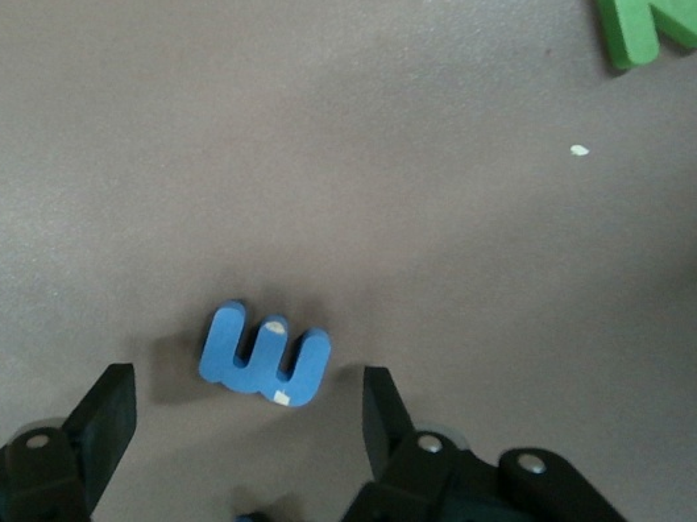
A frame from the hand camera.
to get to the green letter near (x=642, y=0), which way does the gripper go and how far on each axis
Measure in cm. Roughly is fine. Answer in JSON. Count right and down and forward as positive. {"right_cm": 11, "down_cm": -12, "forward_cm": -1}
